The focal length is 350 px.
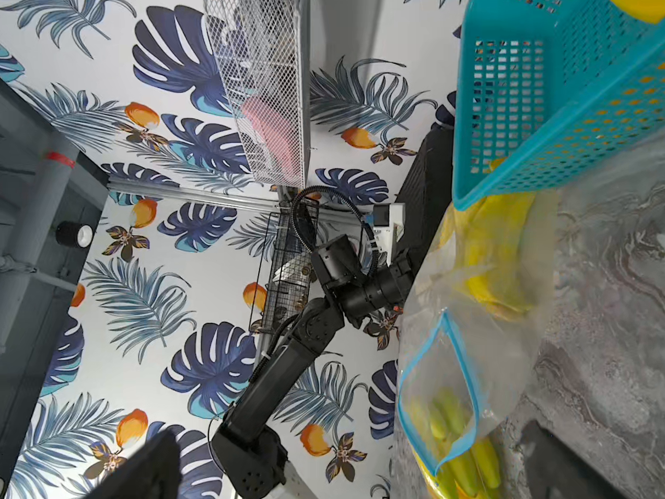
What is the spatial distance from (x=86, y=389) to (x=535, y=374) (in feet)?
3.53

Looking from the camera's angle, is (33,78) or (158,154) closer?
(33,78)

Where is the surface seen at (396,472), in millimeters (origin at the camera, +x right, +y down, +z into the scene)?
(160, 513, 857)

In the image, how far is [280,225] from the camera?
1.09m

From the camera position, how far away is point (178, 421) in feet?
3.12

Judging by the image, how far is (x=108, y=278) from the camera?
3.481ft

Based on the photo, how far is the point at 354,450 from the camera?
96.4 cm

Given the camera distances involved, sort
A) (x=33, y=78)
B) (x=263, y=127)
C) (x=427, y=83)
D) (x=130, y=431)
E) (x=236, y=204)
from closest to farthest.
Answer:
(x=263, y=127)
(x=427, y=83)
(x=33, y=78)
(x=130, y=431)
(x=236, y=204)

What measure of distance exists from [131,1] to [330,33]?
0.30m

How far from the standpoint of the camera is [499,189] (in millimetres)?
325

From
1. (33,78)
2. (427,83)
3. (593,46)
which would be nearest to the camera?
(593,46)

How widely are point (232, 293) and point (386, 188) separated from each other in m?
0.54

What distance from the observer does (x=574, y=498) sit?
0.07m

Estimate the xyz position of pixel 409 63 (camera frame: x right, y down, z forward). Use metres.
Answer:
(0.132, -0.295, 0.591)

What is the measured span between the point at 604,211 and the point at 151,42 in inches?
27.04

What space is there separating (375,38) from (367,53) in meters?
0.03

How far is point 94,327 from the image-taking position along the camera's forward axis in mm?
1017

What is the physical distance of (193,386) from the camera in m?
0.98

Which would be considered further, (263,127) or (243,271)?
(243,271)

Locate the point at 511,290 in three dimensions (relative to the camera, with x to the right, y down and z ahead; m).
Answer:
(0.199, 0.042, 0.376)

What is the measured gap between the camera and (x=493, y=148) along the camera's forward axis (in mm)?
387

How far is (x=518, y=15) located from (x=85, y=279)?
1185 millimetres

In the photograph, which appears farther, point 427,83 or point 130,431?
point 130,431
